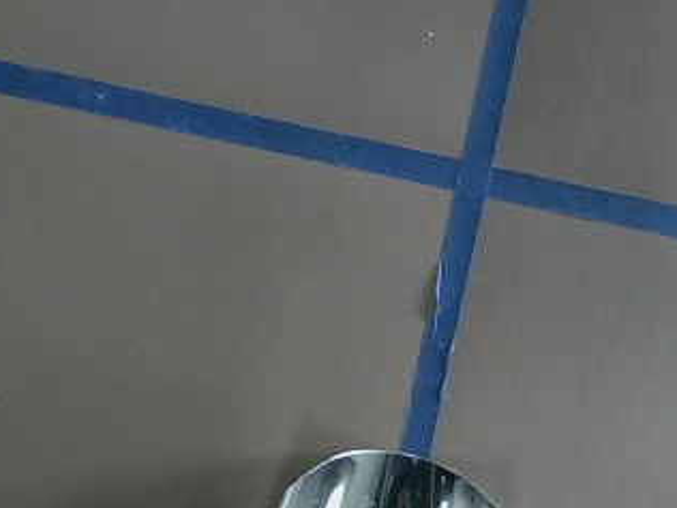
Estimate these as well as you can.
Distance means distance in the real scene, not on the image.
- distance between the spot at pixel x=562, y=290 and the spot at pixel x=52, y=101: 169 millimetres
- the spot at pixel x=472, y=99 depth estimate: 314 millimetres
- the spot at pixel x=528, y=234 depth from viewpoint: 311 millimetres
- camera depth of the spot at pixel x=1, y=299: 312 millimetres
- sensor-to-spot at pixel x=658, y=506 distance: 305 millimetres
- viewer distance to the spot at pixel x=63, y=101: 316 millimetres
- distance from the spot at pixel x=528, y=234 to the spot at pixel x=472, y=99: 46 millimetres
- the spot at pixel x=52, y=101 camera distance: 316 millimetres
